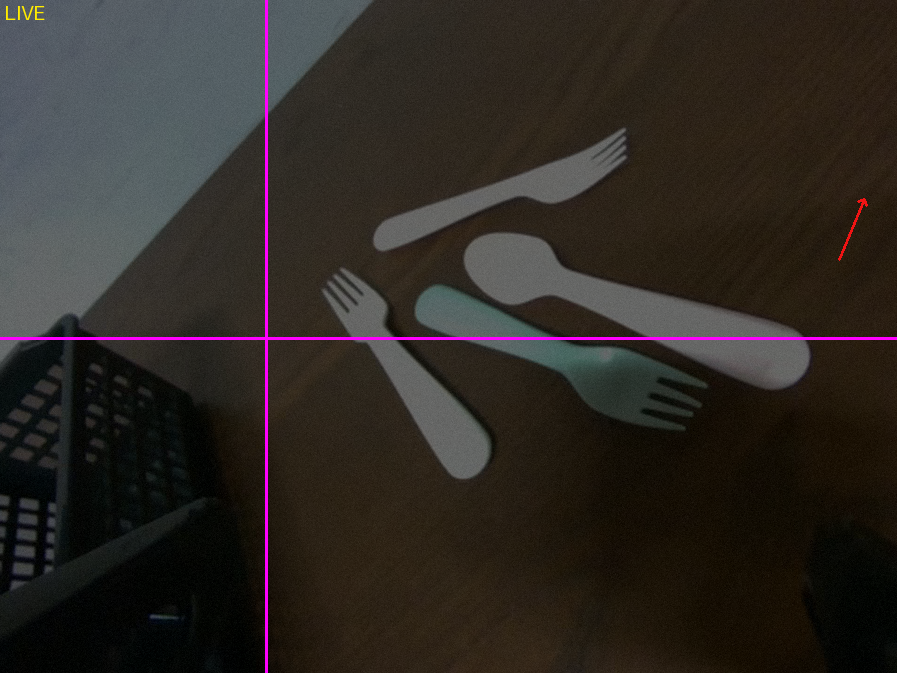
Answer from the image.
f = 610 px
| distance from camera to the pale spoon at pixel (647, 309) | 23.5 centimeters. |
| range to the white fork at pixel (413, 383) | 28.8 centimeters. |
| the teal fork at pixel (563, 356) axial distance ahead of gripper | 14.8 centimeters. |
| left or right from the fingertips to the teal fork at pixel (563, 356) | Right. |
